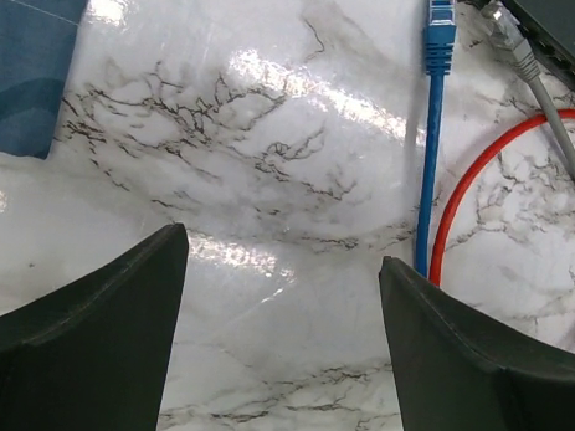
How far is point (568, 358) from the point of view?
0.08m

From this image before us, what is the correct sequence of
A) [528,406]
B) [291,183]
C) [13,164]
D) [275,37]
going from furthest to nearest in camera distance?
[291,183] → [275,37] → [13,164] → [528,406]

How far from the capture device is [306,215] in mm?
231

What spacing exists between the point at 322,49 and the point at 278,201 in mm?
70

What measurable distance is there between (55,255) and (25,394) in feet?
0.46

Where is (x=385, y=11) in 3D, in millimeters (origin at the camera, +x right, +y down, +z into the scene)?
(44, -92, 216)

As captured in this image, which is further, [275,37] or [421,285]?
[275,37]

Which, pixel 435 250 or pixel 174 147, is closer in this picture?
pixel 174 147

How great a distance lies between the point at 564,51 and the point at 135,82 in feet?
0.65

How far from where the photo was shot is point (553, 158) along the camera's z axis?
0.28m

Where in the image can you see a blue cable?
[431, 154]

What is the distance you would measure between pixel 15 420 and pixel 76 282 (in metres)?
0.04

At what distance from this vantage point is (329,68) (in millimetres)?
214

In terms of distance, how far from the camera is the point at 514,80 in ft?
0.83

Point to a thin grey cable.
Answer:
(574,162)

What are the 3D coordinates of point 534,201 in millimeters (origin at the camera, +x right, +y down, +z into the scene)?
(146, -8, 283)

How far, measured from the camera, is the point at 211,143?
205mm

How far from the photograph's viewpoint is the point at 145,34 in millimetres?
184

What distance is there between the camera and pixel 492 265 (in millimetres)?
285
